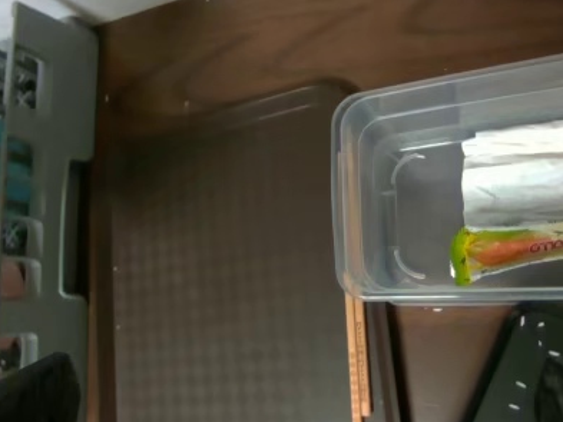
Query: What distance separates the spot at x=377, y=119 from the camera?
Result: It's 32.9 cm away.
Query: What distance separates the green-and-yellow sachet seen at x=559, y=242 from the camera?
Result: It's 29.9 cm away.
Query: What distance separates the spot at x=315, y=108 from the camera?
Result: It's 42.2 cm away.
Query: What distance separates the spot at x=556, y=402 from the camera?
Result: It's 8.4 cm away.
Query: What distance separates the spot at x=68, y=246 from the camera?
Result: It's 49.3 cm away.
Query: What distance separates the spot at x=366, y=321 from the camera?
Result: It's 37.0 cm away.
